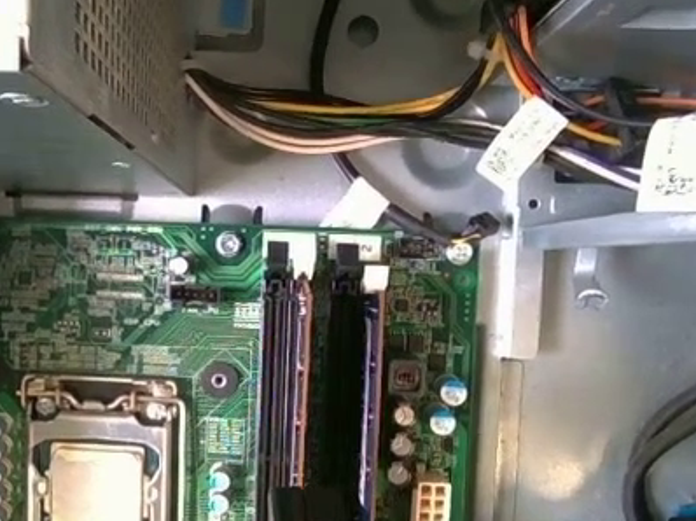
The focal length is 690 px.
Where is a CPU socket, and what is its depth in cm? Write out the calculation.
Pixel: (105, 434)
Edge pixels: (28, 478), (174, 478)
Size in the image = 174 − 28 = 146 px
Physical size ≈ 4.7 cm
Depth = focal length × physical size / size in the image = 690 × 4.7 / 146 = 22.2 cm
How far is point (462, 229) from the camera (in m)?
0.224
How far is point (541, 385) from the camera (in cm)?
23.4
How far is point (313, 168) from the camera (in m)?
0.224
